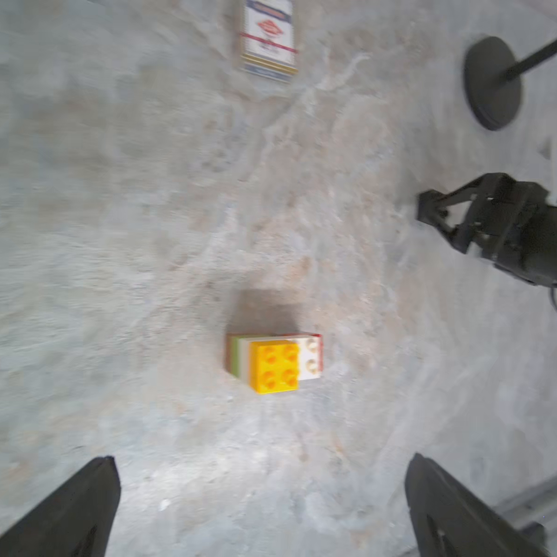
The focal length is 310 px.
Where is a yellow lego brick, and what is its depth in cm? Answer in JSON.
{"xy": [274, 354], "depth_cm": 23.3}
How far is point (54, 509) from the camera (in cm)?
7.0
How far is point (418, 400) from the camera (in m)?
0.378
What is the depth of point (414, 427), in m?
0.375
